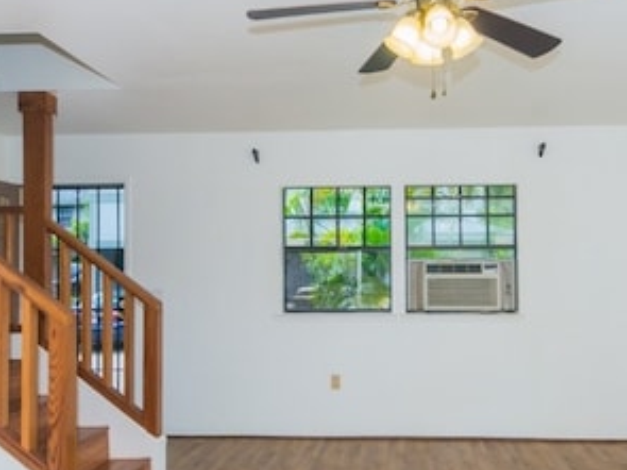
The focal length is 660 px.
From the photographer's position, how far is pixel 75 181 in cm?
558

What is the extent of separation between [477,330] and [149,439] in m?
2.52

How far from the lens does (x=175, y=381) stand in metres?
5.36

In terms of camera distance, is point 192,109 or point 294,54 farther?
point 192,109

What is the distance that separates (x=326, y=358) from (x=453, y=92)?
231cm

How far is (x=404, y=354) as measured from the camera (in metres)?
5.12

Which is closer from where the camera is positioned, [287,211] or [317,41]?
[317,41]

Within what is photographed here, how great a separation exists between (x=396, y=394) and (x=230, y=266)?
1661 mm

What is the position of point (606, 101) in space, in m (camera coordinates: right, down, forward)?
(1.94, -0.88, 4.23)

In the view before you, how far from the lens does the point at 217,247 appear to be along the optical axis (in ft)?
17.6

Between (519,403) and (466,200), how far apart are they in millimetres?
1627

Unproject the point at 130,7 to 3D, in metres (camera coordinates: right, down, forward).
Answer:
(-0.75, -0.94, 2.84)

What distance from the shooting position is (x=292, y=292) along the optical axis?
5.30 m

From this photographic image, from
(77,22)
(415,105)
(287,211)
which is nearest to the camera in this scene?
(77,22)

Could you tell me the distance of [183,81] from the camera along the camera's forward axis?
3955 millimetres

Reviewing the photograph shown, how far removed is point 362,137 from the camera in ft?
17.2

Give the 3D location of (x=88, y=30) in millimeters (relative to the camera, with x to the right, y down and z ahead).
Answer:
(-1020, -931, 3140)

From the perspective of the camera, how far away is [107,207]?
5576mm

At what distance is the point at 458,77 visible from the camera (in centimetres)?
377

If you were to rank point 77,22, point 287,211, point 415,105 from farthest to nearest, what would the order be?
point 287,211 > point 415,105 > point 77,22

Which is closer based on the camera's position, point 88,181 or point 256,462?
point 256,462

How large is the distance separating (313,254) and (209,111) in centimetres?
139

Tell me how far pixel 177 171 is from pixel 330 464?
259cm
